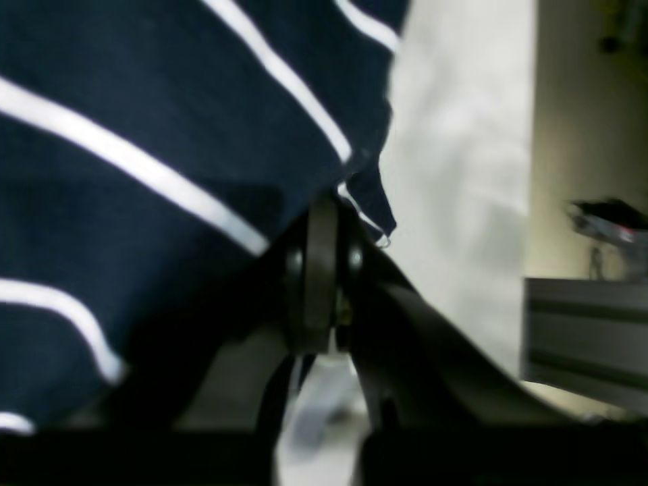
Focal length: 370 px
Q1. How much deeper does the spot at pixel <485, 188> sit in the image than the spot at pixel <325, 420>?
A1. 35 millimeters

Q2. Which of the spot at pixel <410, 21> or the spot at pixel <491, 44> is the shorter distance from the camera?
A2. The spot at pixel <410, 21>

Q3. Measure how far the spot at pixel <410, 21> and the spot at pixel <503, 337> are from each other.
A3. 139 millimeters

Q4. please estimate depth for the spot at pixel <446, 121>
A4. 153 millimeters

